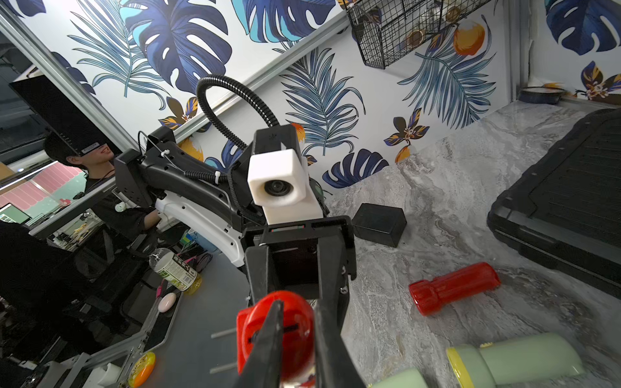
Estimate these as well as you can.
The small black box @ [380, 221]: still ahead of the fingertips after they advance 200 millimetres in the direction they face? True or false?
True
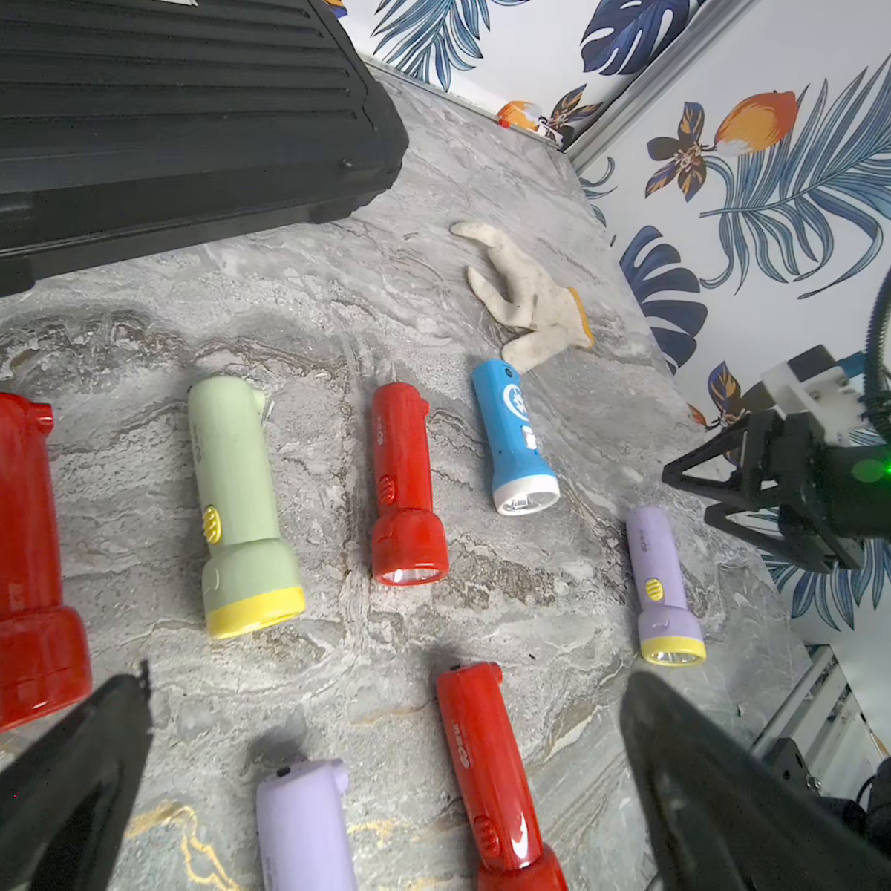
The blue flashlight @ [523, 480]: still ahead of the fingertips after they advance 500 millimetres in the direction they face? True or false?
False
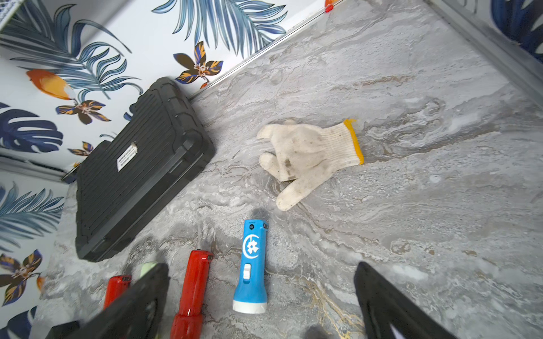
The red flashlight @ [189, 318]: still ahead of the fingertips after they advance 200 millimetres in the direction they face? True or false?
False
